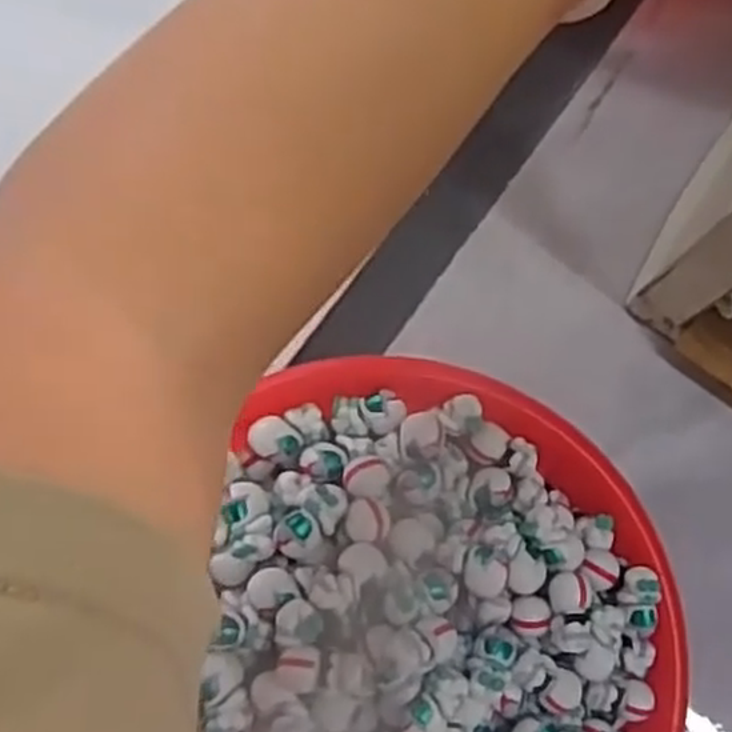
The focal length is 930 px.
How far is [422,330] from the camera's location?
0.344 m

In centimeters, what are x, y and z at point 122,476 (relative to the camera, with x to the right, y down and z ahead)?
(-4.2, 2.0, 17.3)

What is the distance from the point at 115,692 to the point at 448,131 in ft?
0.486

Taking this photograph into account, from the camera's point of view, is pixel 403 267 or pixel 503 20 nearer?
pixel 503 20

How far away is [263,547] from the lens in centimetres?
28.8

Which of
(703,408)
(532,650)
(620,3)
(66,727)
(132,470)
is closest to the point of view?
(66,727)

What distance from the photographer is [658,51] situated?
374 millimetres

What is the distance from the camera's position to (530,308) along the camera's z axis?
1.138ft

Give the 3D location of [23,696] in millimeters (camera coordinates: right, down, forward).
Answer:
(-52, 51, 148)

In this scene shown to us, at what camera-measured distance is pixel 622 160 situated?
365mm

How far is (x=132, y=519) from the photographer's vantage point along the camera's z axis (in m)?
0.172

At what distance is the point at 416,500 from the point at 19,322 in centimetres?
15.1

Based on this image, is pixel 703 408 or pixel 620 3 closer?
pixel 703 408

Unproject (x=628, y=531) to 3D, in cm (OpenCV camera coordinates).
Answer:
(9.0, 5.6, 30.3)

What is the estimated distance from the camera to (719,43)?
0.374 meters

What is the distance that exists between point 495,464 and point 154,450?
0.153 meters

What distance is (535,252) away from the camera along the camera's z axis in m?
0.351

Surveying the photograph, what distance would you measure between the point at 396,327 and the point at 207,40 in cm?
15.4

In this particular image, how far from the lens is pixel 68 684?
0.507 ft

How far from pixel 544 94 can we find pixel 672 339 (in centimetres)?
10.7

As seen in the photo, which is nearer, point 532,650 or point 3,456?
point 3,456

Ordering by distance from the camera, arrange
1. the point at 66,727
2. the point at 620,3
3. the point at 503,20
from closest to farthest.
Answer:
the point at 66,727 < the point at 503,20 < the point at 620,3

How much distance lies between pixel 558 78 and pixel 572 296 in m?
0.087
